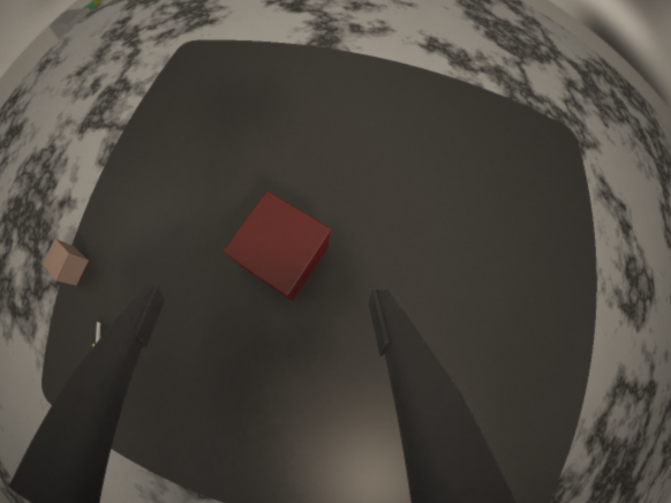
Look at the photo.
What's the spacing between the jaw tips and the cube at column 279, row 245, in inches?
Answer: The gap is 1.6 in.
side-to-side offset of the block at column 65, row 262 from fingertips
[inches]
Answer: Close to 6.7 in to the left.
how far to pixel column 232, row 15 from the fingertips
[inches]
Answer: Distance is 14.1 in.
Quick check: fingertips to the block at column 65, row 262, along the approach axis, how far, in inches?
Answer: I'd say 1.9 in.
